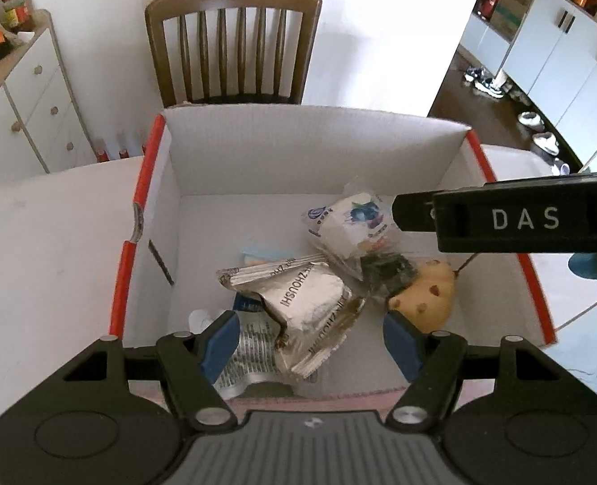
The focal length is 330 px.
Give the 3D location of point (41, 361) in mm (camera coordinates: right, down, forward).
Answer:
(-235, 109, 224)

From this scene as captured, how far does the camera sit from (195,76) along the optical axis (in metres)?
0.85

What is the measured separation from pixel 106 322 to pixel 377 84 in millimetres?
1114

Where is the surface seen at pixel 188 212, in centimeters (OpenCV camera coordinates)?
(-10.8, -2.9, 31.6)

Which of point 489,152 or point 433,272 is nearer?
point 433,272

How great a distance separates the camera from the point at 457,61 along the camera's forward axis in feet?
7.21

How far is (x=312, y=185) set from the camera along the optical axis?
331mm

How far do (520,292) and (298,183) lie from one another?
224 mm

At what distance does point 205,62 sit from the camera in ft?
2.71

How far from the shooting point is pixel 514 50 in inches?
68.03

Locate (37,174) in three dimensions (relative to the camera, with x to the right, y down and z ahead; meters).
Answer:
(-0.620, -0.156, 0.602)

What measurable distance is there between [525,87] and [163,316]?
255.2cm

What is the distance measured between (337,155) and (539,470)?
0.940 ft

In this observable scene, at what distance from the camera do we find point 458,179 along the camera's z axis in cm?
29.5

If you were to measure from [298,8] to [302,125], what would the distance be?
2.195ft

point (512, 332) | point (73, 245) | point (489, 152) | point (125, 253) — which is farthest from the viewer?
point (489, 152)

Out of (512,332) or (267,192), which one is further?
(267,192)

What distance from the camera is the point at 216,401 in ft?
0.22

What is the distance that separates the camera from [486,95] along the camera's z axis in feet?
6.60

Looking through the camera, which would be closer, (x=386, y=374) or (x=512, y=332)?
(x=512, y=332)

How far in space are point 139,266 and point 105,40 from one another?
34.56 inches

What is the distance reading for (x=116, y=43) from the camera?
710 millimetres

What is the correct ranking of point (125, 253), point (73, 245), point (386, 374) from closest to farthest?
point (125, 253), point (386, 374), point (73, 245)
